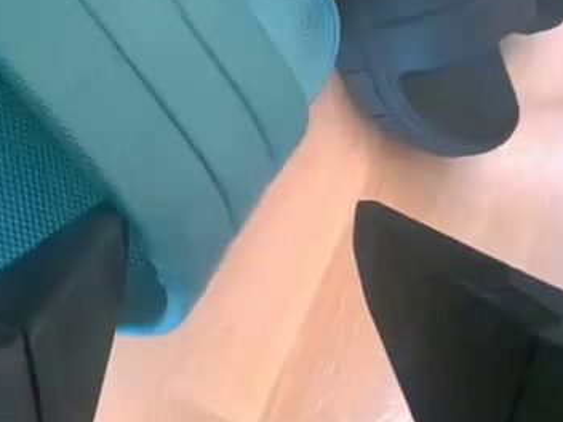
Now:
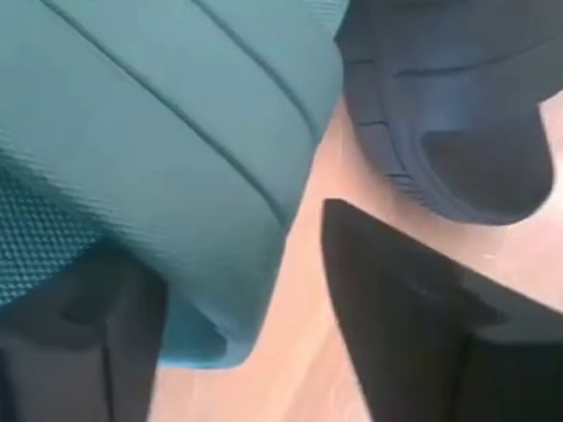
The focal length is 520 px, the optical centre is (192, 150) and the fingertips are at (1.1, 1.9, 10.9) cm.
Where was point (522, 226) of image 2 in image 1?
[496, 156]
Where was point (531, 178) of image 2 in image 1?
[498, 111]
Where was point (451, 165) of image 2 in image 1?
[427, 102]
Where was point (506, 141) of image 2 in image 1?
[472, 78]
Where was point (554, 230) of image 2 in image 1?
[528, 167]
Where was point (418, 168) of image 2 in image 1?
[398, 106]
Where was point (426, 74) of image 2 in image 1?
[397, 23]
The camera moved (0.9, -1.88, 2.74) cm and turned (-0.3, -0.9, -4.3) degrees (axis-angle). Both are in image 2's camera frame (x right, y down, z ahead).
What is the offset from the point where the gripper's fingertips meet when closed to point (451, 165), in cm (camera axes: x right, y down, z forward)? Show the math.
Same point in image 1: (427, 102)
Lens distortion: small
Without the rotation = (427, 102) rotated by (0.3, 0.9, 4.3) degrees = (440, 117)
Parallax in y = 117 - 165 = -48 px
Pixels from centre = 117 - 150 = -33 px
Depth = (focal length * move down - pixels from centre * move ahead) / parallax = (520 * (-1.88) - (-33) * 2.74) / (-48) = (-977.6 - (-90.42)) / (-48) = -887.18 / (-48) = 18.5 cm
Right of the camera = (x - centre x) * depth / focal length = (451 - 192) * 18.5 / 520 = 9.2 cm
Down from the camera = (y - centre y) * depth / focal length = (165 - 150) * 18.5 / 520 = 0.5 cm
From the fingertips = (right, down, depth) - fingertips = (9.2, 0.5, 18.5) - (1.1, 1.9, 10.9) = (8.1, -1.4, 7.6) cm
Between the fingers? no
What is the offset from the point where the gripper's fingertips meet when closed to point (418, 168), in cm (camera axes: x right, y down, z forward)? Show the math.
Same point in image 1: (398, 106)
Lens distortion: small
Without the rotation = (398, 106) rotated by (0.3, 0.9, 4.3) degrees = (410, 119)
Parallax in y = 119 - 168 = -49 px
Pixels from centre = 119 - 150 = -31 px
Depth = (focal length * move down - pixels from centre * move ahead) / parallax = (520 * (-1.88) - (-31) * 2.74) / (-49) = (-977.6 - (-84.94)) / (-49) = -892.66 / (-49) = 18.2 cm
Right of the camera = (x - centre x) * depth / focal length = (418 - 192) * 18.2 / 520 = 7.9 cm
Down from the camera = (y - centre y) * depth / focal length = (168 - 150) * 18.2 / 520 = 0.6 cm
From the fingertips = (right, down, depth) - fingertips = (7.9, 0.6, 18.2) - (1.1, 1.9, 10.9) = (6.8, -1.3, 7.3) cm
Between the fingers? no
